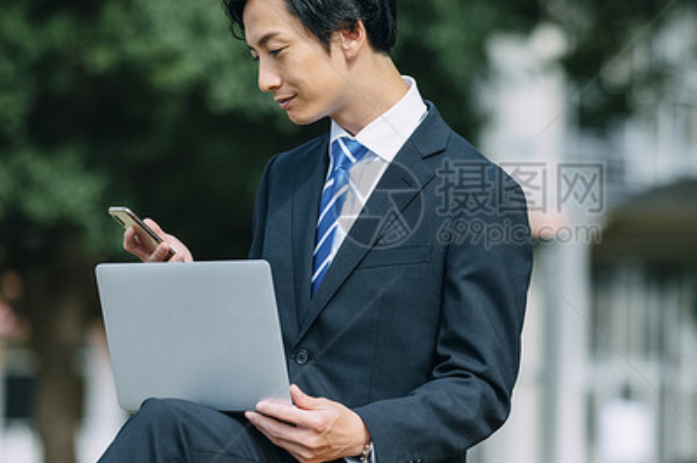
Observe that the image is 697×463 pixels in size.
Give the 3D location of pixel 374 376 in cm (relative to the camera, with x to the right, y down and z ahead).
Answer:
(5, 28, 664)

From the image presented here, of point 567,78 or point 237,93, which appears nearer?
point 237,93

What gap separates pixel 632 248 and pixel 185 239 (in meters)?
4.51

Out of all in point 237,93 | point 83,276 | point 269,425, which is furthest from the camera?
point 83,276

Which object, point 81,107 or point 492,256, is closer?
point 492,256

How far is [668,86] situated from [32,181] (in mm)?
8880

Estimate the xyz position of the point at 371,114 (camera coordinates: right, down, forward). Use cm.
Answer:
(5, -24, 704)

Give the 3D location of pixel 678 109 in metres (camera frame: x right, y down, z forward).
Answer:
(3.58, -1.32, 37.09)

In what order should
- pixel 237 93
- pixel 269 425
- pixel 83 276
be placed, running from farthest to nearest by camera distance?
1. pixel 83 276
2. pixel 237 93
3. pixel 269 425

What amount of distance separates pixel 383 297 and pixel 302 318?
0.20m

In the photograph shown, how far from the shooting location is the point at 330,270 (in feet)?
22.1

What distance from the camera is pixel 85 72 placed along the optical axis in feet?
96.2

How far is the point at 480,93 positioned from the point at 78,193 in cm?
583

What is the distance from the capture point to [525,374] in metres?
50.0

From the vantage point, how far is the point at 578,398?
50995 mm

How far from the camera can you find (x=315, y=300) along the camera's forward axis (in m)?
6.73

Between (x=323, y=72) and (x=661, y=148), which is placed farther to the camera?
(x=661, y=148)

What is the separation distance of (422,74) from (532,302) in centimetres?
2413

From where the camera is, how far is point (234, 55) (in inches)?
1070

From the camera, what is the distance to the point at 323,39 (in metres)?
6.80

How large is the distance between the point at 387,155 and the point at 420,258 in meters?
0.41

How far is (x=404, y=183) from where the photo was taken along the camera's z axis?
22.6ft

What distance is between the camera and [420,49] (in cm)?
2941
